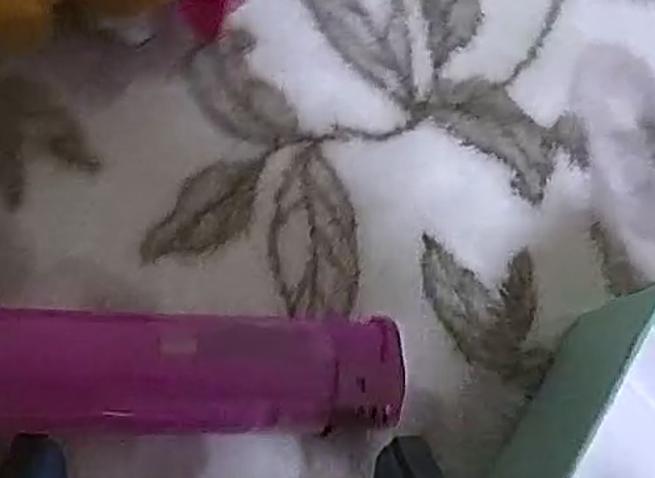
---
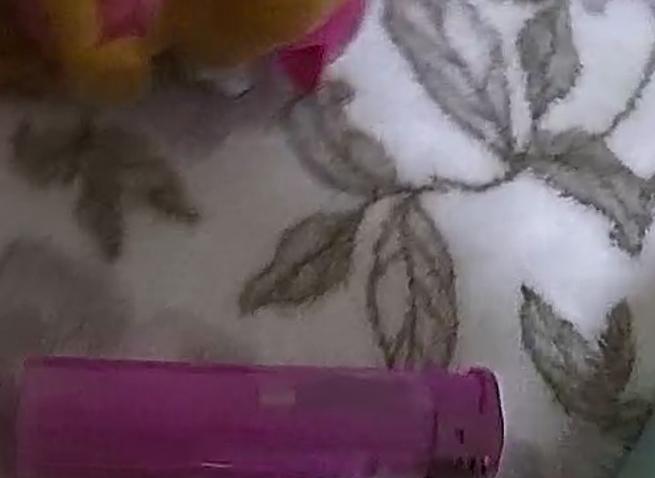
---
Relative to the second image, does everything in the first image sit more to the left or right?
left
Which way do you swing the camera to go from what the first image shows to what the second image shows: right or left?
left
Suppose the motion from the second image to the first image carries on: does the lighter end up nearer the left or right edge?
left
